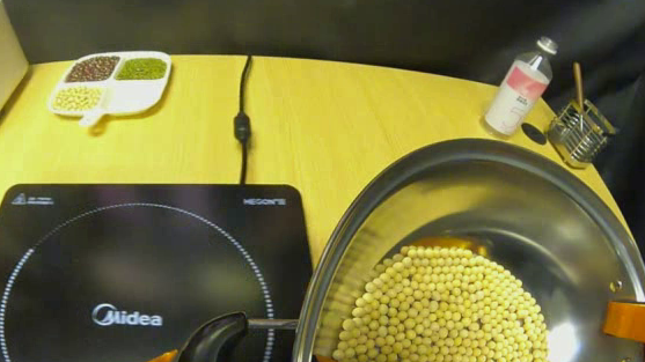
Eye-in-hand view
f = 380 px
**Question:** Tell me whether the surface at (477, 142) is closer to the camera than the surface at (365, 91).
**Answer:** yes

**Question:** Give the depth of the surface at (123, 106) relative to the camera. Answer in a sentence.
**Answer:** Looking through the camera, the surface at (123, 106) is about 310 millimetres away.

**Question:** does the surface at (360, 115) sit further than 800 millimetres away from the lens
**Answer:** no

